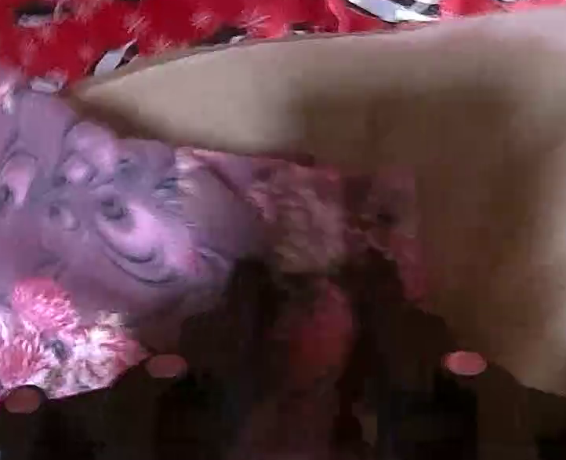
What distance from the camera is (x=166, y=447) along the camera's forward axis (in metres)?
0.073

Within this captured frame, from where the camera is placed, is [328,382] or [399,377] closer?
[399,377]

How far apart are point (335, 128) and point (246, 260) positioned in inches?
2.32

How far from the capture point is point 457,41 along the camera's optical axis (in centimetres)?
14.6

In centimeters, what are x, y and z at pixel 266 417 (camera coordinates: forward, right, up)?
(10.2, -0.4, -4.2)

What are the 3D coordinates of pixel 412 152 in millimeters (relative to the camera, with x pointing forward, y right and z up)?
(137, 38, 22)

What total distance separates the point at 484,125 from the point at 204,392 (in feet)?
0.346

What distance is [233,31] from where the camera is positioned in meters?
0.261

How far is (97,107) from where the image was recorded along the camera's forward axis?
20.1cm

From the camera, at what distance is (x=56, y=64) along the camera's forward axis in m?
0.315

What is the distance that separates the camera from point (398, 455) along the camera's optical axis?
0.077m

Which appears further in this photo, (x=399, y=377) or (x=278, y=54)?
(x=278, y=54)

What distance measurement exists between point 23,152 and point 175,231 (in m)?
0.077

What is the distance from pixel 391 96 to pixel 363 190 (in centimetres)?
3.9

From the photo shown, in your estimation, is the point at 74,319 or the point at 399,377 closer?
the point at 399,377

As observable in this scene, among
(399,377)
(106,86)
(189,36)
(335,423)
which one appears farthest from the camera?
(189,36)

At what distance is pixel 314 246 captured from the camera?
121 millimetres

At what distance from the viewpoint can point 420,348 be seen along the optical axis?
0.087 meters

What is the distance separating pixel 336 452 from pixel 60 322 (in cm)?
8.4

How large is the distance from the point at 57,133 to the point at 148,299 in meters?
0.071

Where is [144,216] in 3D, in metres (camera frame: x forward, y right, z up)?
(0.134, -0.039, 0.003)

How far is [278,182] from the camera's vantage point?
0.417ft

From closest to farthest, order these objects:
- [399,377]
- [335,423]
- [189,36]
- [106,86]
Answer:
[399,377]
[335,423]
[106,86]
[189,36]
